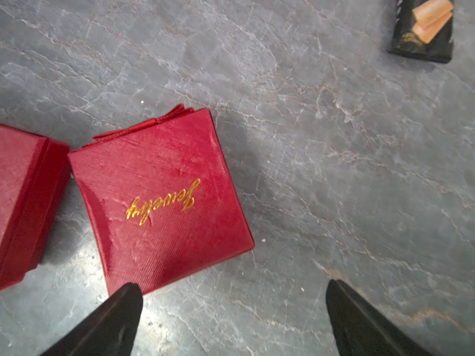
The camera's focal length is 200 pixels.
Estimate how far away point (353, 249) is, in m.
0.161
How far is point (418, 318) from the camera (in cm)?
16.2
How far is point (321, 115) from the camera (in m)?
0.167
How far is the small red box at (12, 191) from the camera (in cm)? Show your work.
Real span ~ 8.5 cm
Opposite edges: (12, 128), (12, 284)
Span in pixels = 284 - 128 = 156 px
Depth = focal length * real span / span in pixels = 200 * 8.5 / 156 = 10.9 cm
